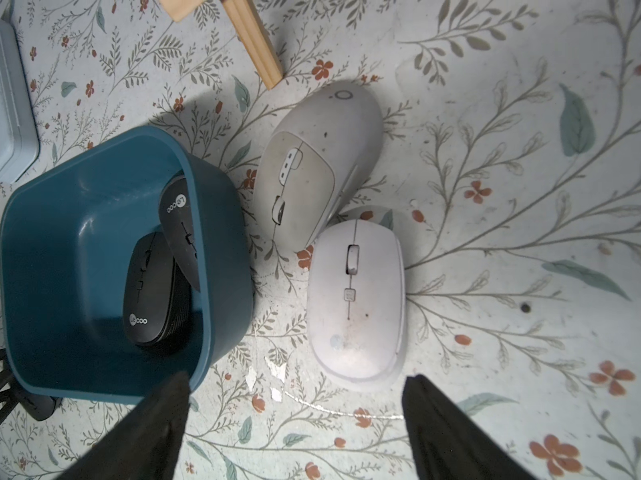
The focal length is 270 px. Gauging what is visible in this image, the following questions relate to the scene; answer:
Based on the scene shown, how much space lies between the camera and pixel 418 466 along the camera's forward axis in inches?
3.56

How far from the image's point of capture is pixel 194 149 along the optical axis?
0.751 ft

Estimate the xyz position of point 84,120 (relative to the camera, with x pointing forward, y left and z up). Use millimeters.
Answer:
(281, 269, 127)

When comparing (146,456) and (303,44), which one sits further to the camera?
(303,44)

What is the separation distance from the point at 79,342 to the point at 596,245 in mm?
411

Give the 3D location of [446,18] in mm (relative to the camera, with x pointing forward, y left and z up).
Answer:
(165, -74, 124)

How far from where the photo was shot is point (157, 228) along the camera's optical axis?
0.791 feet

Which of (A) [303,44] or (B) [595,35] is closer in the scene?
(B) [595,35]

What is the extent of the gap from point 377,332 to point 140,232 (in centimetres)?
23.6

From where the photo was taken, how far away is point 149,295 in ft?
0.681

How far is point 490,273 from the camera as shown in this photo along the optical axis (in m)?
0.160

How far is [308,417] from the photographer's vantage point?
197 millimetres

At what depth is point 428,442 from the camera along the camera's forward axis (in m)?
0.087

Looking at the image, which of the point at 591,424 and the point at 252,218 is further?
the point at 252,218

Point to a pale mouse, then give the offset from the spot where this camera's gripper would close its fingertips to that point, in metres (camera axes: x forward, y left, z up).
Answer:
(357, 299), offset (0.060, -0.028, 0.018)

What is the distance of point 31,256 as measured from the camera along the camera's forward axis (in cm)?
23.9

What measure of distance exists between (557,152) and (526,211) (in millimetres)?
31

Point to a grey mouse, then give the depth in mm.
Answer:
(317,167), 152 mm

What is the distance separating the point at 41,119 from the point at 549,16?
50.4 centimetres
